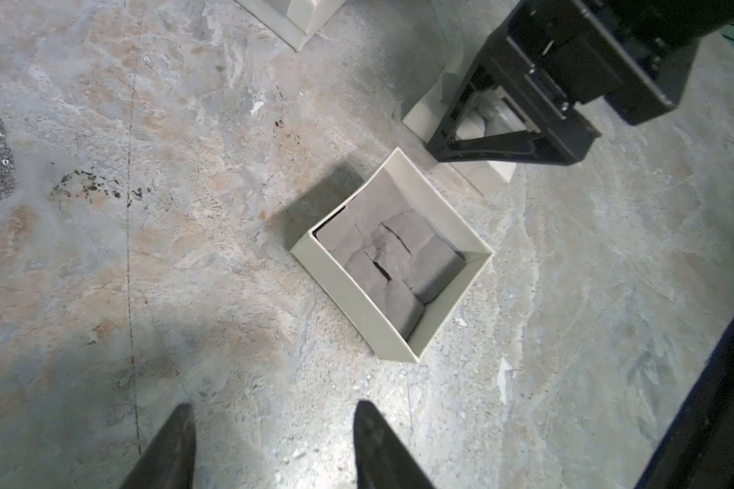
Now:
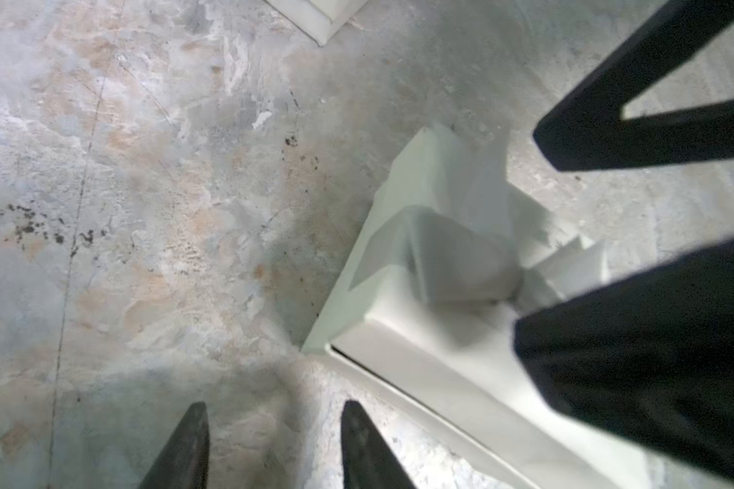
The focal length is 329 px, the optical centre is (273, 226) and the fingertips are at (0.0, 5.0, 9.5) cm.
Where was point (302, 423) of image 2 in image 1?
[298, 311]
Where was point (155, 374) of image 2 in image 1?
[197, 284]
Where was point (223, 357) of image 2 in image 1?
[242, 272]
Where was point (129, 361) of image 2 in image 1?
[178, 276]
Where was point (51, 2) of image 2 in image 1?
[83, 11]
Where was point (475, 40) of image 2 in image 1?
[408, 48]
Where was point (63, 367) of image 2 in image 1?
[132, 281]
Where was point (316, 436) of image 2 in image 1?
[308, 319]
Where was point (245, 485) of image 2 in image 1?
[263, 350]
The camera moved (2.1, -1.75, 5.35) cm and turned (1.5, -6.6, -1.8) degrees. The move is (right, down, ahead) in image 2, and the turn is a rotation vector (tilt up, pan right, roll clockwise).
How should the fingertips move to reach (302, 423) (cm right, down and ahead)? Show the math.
Same point in image 1: (298, 311)
Lens distortion: small
With the camera's turn undone = (298, 311) rotated by (-1.5, 6.6, 1.8) degrees = (334, 323)
Disparity in y = 323 - 423 = -100 px
Pixels from centre = 323 - 226 = 97 px
Depth = (focal length × move down - pixels from centre × move ahead) / disparity = (329 × (-1.75) - 97 × 5.35) / (-100) = (-575.75 - 518.95) / (-100) = -1094.7 / (-100) = 10.9 cm
Right of the camera ≈ 1.0 cm
Down from the camera ≈ 6.1 cm
Offset = (right, down, depth) - fingertips = (1.0, 6.1, 10.9) - (0.0, 5.0, 9.5) = (1.0, 1.1, 1.4) cm
Between the fingers? maybe
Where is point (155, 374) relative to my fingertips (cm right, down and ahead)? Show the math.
Same point in image 1: (197, 284)
Lens distortion: small
With the camera's turn undone = (197, 284) rotated by (-1.5, 6.6, 1.8) degrees = (234, 290)
Disparity in y = 290 - 374 = -84 px
Pixels from centre = 290 - 226 = 64 px
Depth = (focal length × move down - pixels from centre × move ahead) / disparity = (329 × (-1.75) - 64 × 5.35) / (-84) = (-575.75 - 342.4) / (-84) = -918.15 / (-84) = 10.9 cm
Right of the camera ≈ -3.9 cm
Down from the camera ≈ 4.6 cm
Offset = (right, down, depth) - fingertips = (-3.9, 4.6, 10.9) - (0.0, 5.0, 9.5) = (-3.9, -0.4, 1.4) cm
Between the fingers? maybe
